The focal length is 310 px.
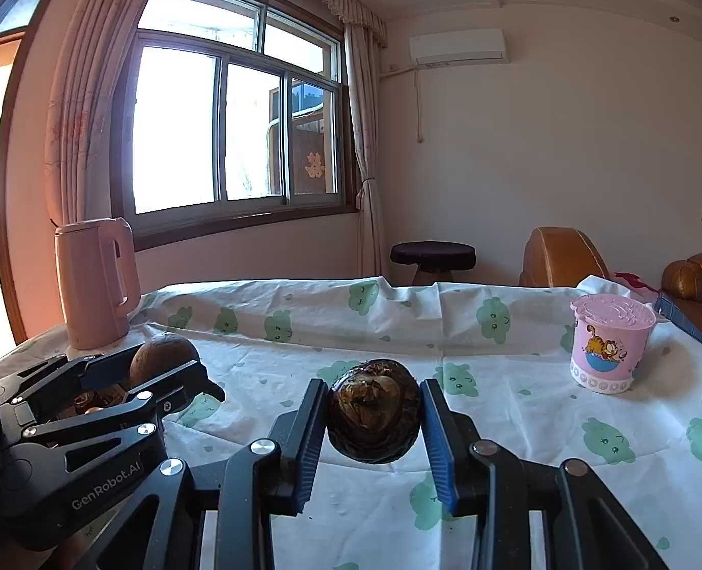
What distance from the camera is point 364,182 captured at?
2321 mm

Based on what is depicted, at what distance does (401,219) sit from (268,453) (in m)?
2.596

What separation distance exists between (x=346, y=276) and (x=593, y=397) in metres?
2.186

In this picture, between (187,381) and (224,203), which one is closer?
(187,381)

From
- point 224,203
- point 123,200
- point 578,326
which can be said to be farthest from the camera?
point 224,203

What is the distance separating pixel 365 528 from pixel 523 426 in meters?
0.157

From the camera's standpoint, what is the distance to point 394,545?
0.428 ft

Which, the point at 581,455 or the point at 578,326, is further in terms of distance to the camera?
the point at 578,326

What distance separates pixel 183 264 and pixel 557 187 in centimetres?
242.7

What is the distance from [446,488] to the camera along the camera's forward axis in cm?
6.4

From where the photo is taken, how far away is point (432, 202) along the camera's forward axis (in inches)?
94.55

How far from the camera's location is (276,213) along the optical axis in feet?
5.731

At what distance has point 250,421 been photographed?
0.822 ft

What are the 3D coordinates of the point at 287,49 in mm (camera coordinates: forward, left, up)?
(1756, 487, 1715)

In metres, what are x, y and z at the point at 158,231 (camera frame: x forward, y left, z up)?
(1.146, 0.827, 0.242)

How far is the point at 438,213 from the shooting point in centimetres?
239.9

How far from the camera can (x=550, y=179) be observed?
1870 mm

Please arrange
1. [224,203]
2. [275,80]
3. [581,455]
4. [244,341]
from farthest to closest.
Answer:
[275,80]
[224,203]
[244,341]
[581,455]

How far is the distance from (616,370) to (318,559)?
30.9 centimetres

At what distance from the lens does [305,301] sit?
43.6 centimetres

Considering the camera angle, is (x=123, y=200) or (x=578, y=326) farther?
(x=123, y=200)

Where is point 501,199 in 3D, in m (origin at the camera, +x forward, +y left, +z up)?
(2.113, -1.131, 0.665)

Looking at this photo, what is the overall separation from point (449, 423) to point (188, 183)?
1.601 metres
